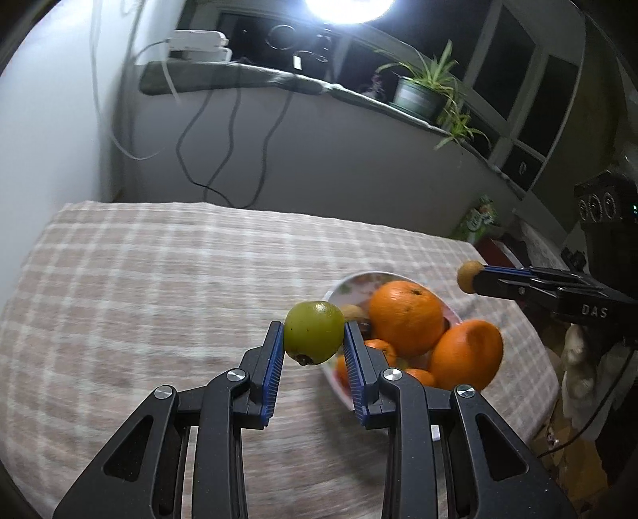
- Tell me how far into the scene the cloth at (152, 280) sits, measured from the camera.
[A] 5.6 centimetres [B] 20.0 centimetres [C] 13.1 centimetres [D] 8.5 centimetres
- [B]
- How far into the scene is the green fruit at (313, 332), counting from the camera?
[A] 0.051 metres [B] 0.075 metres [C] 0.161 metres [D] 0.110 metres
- [D]
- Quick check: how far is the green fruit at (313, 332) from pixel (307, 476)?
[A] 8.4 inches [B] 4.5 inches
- [B]
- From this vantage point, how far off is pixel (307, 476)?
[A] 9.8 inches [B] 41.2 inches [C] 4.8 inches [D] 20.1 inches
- [C]
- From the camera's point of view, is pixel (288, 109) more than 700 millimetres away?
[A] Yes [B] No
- [B]
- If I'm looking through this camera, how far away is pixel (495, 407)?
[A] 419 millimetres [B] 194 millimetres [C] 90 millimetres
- [B]
